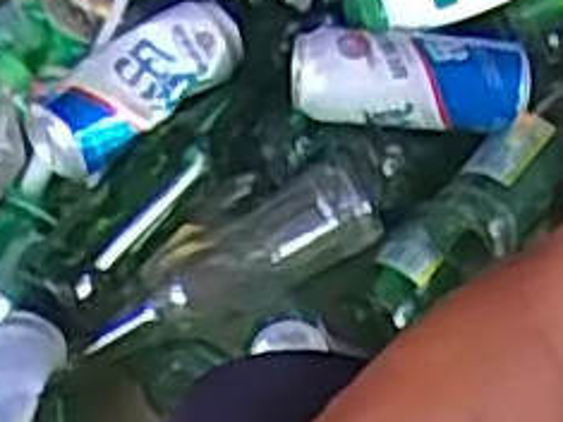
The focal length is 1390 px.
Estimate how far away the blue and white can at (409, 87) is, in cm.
101.6
